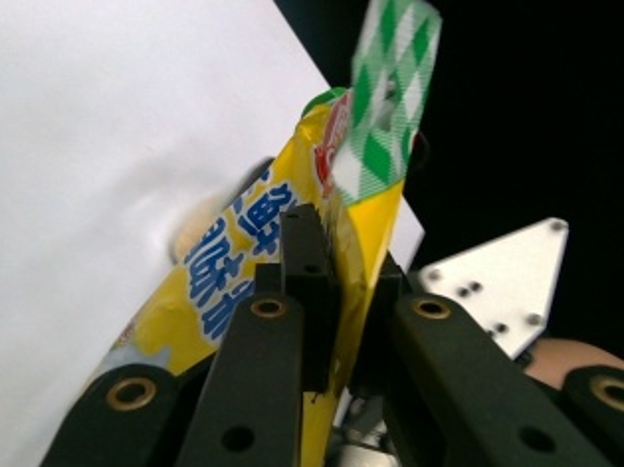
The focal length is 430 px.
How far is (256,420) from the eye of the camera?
5.1 cm

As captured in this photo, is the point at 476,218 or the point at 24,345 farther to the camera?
the point at 476,218

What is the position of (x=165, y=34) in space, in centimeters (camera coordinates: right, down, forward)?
(-12.9, -17.5, 36.9)

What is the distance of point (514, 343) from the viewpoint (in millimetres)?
197

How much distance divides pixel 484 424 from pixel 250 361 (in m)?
0.03

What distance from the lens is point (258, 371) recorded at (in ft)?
0.20

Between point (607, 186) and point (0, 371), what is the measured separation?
1340 millimetres

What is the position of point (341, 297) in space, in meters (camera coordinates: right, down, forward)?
(0.006, 0.013, 0.085)

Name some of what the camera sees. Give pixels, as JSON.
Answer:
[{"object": "pouch", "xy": [232, 260]}]

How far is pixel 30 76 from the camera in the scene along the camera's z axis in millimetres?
267

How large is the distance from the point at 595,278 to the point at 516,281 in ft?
4.48

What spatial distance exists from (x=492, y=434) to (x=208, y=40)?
0.43m

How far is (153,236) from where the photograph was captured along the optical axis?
0.30m

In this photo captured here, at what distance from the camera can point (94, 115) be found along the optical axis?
0.29m

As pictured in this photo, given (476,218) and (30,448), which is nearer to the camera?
(30,448)

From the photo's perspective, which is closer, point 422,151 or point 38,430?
point 38,430

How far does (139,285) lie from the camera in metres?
0.28

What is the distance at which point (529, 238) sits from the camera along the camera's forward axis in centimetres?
22.1
